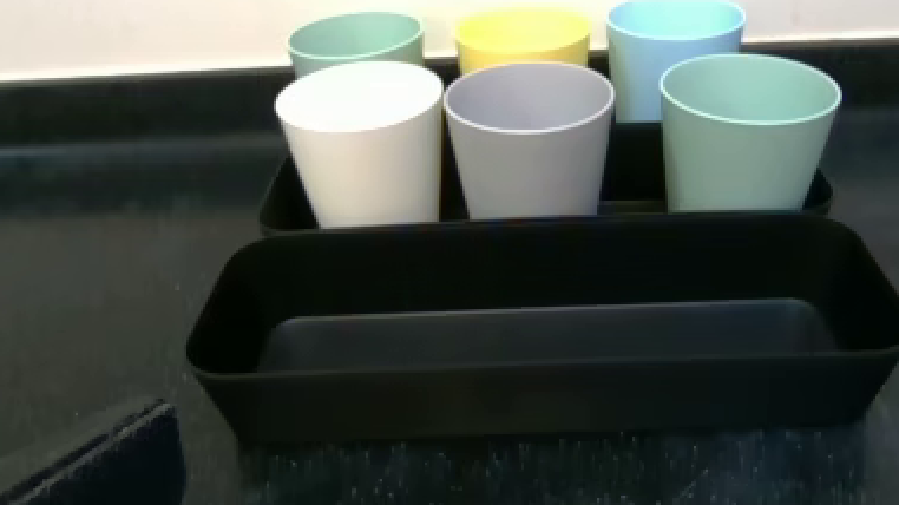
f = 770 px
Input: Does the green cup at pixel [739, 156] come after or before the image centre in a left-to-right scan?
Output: After.
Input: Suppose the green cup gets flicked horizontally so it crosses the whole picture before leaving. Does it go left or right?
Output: Left.
